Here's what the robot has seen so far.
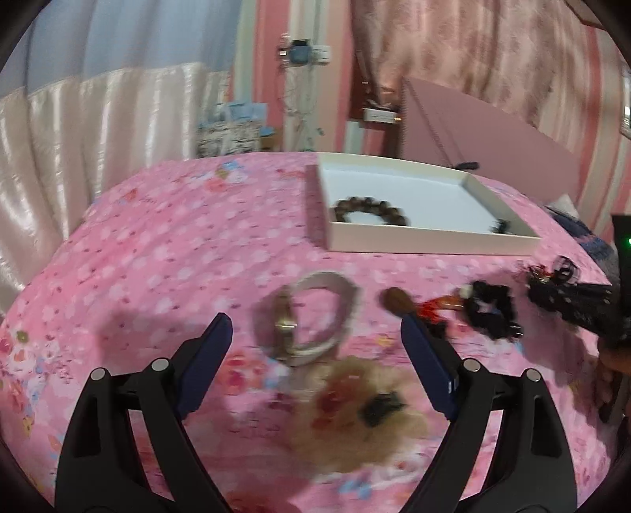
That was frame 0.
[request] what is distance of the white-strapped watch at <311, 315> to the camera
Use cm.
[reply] 17.9 cm
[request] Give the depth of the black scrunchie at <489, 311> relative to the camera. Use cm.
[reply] 17.8 cm
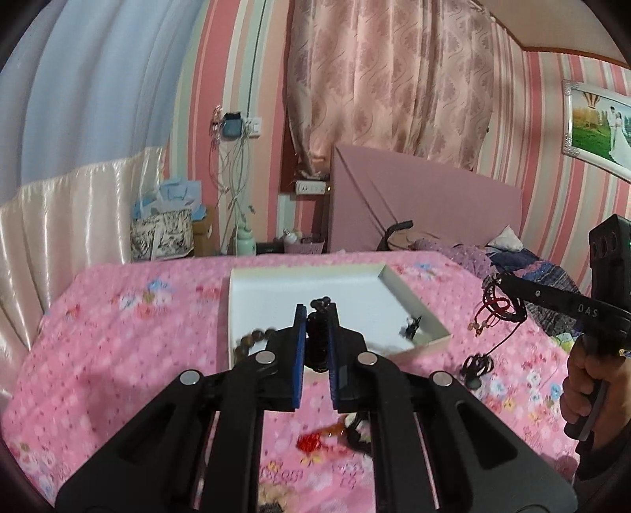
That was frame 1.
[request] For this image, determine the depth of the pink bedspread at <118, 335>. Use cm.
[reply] 26.6 cm
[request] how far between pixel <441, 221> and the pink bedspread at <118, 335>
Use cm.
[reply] 156.1 cm
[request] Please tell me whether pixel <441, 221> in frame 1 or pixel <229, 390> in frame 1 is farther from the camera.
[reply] pixel <441, 221> in frame 1
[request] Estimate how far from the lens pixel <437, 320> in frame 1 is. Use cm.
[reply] 36.1 cm
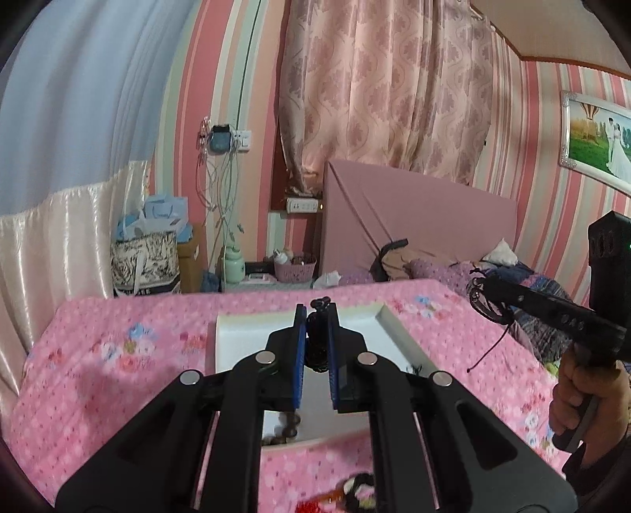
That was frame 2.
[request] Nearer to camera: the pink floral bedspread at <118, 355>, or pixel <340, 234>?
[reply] the pink floral bedspread at <118, 355>
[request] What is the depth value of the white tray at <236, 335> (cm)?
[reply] 38.8 cm
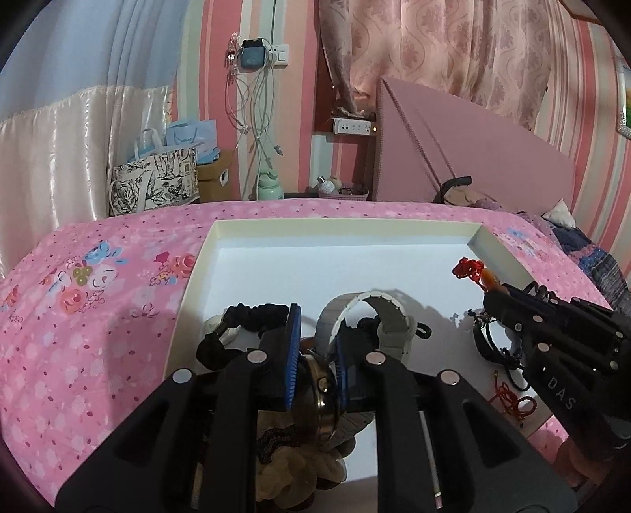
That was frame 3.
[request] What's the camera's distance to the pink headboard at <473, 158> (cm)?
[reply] 88.2 cm
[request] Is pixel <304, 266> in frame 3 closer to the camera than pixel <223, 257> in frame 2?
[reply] yes
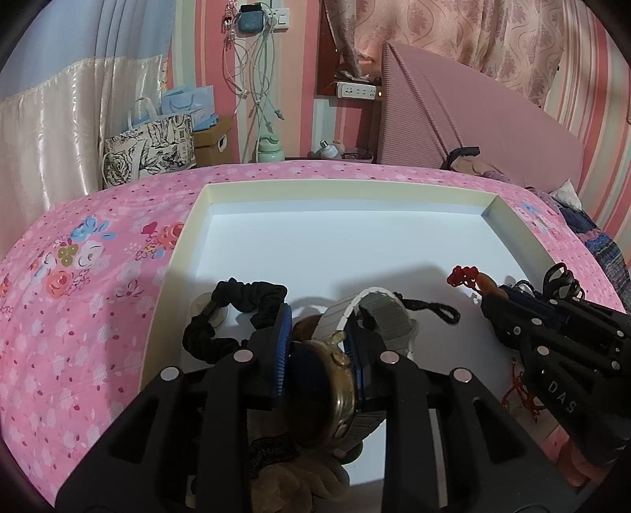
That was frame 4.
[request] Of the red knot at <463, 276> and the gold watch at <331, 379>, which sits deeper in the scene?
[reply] the red knot
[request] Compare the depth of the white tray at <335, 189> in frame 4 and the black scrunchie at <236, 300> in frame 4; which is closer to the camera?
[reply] the black scrunchie
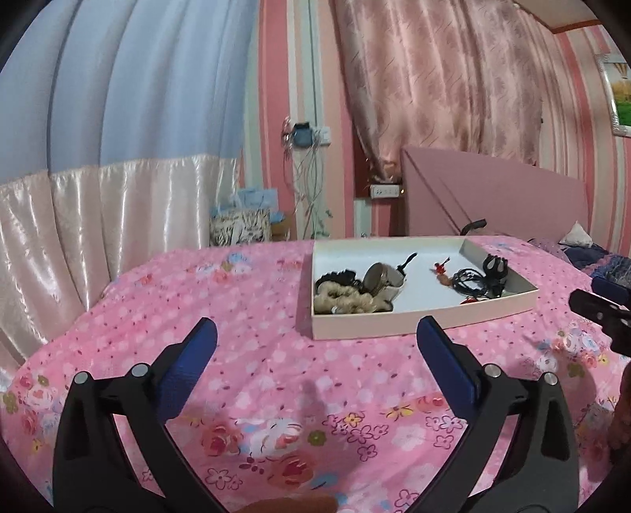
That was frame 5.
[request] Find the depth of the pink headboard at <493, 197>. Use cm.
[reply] 105.6 cm
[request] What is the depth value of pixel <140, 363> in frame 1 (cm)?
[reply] 24.2 cm
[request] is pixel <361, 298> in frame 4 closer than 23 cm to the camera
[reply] yes
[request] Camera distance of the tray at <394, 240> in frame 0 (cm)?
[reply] 23.6 cm
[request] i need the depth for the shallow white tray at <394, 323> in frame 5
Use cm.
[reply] 24.3 cm
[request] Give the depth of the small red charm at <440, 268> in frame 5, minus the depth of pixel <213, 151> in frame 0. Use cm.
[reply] -25.4 cm
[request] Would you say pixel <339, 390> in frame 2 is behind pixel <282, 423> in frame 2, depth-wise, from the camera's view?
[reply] no
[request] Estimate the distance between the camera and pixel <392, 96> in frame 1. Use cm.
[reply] 102.8 cm
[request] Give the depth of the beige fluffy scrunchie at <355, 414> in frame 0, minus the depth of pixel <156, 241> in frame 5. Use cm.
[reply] -42.8 cm
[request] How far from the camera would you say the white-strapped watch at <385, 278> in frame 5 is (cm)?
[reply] 28.2 cm
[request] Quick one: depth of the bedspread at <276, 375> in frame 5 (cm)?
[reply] 20.4 cm
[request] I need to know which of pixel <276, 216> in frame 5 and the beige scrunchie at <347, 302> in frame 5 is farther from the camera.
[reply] pixel <276, 216> in frame 5
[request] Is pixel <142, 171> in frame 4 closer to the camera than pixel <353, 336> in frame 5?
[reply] no
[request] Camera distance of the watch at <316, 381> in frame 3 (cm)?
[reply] 8.0 cm
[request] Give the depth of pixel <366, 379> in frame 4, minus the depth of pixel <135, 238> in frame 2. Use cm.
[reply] -51.6 cm
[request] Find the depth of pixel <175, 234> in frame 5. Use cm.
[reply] 58.6 cm
